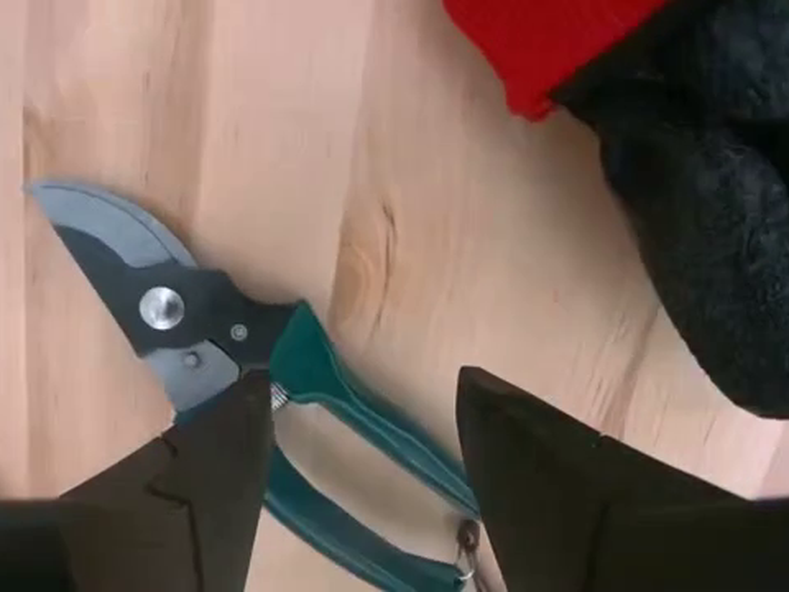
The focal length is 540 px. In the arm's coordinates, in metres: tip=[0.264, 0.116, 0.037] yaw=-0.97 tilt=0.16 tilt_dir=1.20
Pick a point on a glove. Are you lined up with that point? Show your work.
Glove: at (710, 112)
Spot straight below the gripper: (368, 326)
Offset right in the image ≈ 0.060 m
Offset up in the image ≈ 0.055 m
Image right, in the arm's axes = (cos(yaw), sin(yaw)) = (cos(-0.97), sin(-0.97)) = (0.565, -0.825)
Image up, in the arm's axes = (-sin(yaw), cos(yaw)) = (0.825, 0.565)
Move = offset right · image right + offset up · image up = 0.060 · (0.565, -0.825) + 0.055 · (0.825, 0.565) = (0.079, -0.018) m
Goal = tip + move = (0.264, 0.116) + (0.079, -0.018) = (0.343, 0.098) m
Distance to move = √(0.079² + (-0.018)²) = 0.081 m
Lined up (within 0.02 m)? 0.081 ≥ 0.02, so no
